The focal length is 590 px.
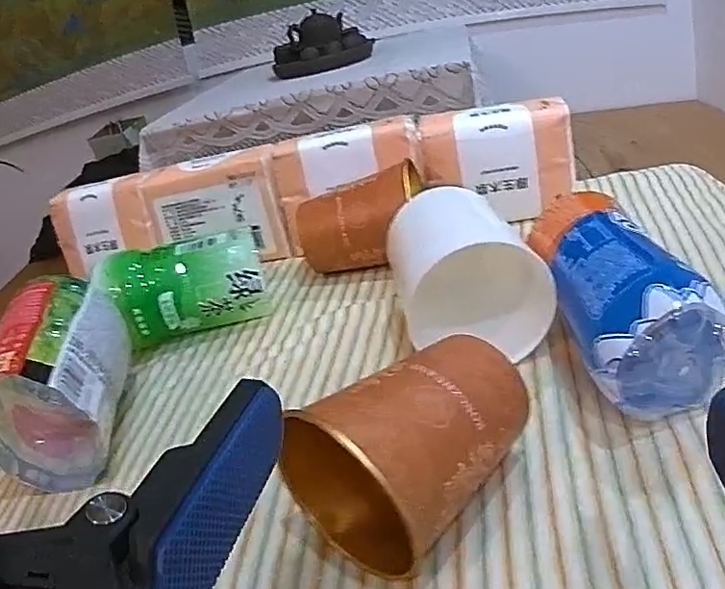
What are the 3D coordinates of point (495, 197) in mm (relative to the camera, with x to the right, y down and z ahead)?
(98, -71, 426)

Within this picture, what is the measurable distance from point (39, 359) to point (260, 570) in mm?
147

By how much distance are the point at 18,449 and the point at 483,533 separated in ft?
0.795

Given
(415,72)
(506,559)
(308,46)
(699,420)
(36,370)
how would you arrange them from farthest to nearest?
(308,46), (415,72), (36,370), (699,420), (506,559)

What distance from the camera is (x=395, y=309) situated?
1.241 feet

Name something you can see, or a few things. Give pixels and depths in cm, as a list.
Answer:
- red-labelled cup (46,394): 25.9 cm

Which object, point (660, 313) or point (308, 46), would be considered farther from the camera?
point (308, 46)

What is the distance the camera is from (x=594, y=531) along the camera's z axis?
201 millimetres

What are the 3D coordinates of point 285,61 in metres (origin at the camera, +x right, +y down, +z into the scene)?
(-0.199, -0.536, 1.315)

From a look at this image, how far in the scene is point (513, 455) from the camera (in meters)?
0.248

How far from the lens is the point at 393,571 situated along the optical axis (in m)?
0.204

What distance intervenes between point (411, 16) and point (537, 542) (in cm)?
170.8

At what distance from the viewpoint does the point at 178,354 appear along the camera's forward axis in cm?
38.9

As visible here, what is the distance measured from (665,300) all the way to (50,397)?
281 millimetres

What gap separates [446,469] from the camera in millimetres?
194

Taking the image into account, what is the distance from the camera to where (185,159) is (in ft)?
3.930

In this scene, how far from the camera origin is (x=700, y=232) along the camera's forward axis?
1.154 feet

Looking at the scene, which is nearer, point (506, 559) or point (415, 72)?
point (506, 559)
